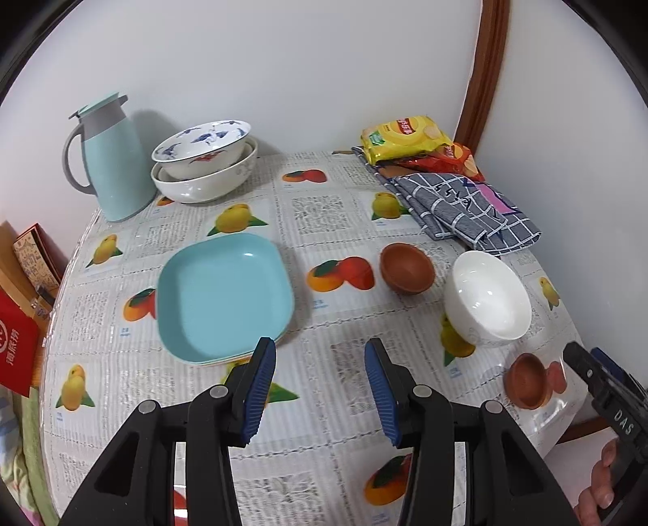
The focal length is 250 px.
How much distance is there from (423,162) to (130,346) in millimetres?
603

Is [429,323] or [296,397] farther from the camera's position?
[429,323]

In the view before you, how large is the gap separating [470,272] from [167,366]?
1.219 ft

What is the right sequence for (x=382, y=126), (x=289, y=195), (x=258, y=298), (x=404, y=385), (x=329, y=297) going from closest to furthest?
(x=404, y=385)
(x=258, y=298)
(x=329, y=297)
(x=289, y=195)
(x=382, y=126)

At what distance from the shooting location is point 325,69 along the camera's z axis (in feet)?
1.247

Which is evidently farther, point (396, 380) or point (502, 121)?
point (502, 121)

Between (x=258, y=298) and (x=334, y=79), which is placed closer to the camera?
(x=258, y=298)

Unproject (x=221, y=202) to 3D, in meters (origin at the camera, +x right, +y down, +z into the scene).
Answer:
(-0.167, -0.135, 0.385)

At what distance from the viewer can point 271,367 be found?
106mm

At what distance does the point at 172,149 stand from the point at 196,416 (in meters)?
0.489

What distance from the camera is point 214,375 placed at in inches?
8.71

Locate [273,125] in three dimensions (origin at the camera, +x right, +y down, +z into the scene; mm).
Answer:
(-100, -340, 457)

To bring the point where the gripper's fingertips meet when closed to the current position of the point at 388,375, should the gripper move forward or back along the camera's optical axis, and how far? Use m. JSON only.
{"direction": "back", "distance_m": 0.044}

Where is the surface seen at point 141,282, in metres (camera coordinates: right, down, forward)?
(-0.245, 0.001, 0.278)

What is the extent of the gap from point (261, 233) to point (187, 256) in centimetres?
11.2

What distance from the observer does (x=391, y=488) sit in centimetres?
16.4

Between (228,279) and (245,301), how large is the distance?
0.036m

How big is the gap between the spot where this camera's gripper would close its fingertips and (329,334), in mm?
130

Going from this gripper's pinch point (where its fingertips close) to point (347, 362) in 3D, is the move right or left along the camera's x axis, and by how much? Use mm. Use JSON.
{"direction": "right", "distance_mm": 28}

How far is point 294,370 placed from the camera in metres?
0.233

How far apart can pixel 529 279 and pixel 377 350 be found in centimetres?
40.8

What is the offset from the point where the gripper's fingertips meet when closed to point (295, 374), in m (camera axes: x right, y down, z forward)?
(-0.024, 0.056, 0.100)

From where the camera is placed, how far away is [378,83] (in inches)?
16.78

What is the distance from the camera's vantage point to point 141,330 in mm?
239

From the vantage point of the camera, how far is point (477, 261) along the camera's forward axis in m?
0.270

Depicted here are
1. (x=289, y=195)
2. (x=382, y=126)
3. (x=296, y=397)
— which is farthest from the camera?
(x=382, y=126)

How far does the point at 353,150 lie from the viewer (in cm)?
52.2
